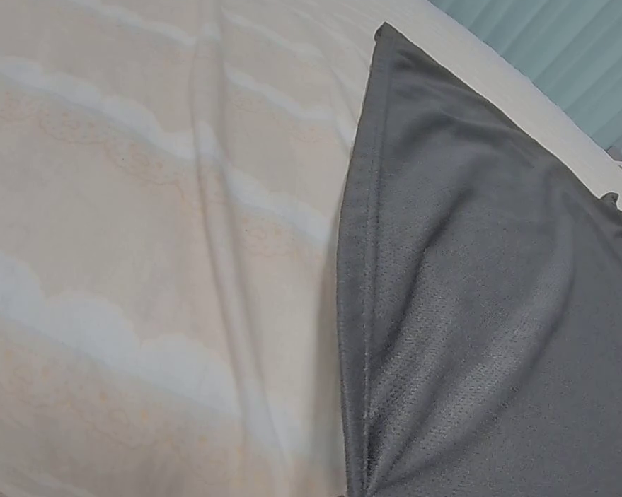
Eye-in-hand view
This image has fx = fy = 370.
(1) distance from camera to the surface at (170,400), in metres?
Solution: 0.088 m
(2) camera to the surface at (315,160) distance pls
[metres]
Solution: 0.166 m
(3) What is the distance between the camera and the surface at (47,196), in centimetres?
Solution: 9.9 cm
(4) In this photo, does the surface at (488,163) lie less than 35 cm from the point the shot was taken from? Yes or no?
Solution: Yes
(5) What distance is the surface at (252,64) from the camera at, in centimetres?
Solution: 19.8 cm
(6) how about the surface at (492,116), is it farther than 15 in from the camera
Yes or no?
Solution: No
